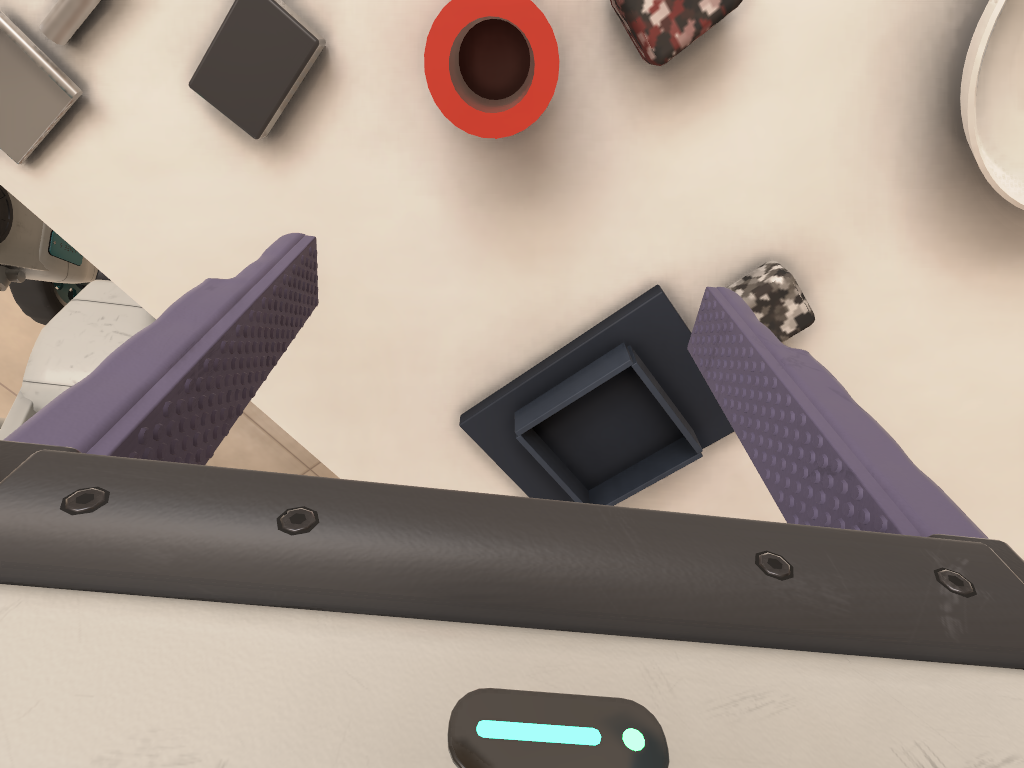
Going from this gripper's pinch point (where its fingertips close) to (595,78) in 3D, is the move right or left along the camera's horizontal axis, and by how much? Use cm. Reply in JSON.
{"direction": "right", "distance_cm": 3.3}

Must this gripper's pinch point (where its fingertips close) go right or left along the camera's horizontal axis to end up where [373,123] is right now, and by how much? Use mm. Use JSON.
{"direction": "left", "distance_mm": 56}

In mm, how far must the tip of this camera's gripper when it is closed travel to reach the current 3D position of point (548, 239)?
76

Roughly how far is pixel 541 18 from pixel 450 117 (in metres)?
0.041

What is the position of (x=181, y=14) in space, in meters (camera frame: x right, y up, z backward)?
(-0.124, 0.139, -0.228)

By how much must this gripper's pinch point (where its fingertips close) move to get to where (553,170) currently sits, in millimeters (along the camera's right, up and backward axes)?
(18, 60, -51)

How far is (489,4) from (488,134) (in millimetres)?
38

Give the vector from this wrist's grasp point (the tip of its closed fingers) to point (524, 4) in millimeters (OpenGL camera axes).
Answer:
(4, 88, 17)

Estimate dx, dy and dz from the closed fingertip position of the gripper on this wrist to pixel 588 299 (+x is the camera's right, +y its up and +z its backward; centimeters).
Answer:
(3.6, 1.0, -8.0)

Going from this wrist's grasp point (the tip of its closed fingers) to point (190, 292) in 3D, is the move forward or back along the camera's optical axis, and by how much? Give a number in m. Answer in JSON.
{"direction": "back", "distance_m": 0.060}

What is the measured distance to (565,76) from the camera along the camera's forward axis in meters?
0.239

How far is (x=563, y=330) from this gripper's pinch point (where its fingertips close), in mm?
92

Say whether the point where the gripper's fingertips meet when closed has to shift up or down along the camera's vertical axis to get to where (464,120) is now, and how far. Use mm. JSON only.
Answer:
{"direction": "up", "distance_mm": 59}

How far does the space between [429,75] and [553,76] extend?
4.1 cm

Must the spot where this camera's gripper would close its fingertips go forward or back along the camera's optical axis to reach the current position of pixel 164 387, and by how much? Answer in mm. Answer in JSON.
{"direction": "back", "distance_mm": 95}

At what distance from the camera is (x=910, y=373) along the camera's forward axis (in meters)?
0.308

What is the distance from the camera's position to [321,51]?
234 mm

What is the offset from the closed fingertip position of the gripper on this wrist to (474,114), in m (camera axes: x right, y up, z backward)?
(-0.012, 0.060, 0.002)

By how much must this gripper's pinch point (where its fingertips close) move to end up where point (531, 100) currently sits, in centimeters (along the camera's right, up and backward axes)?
(0.7, 6.4, 0.4)

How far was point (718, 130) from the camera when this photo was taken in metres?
0.249
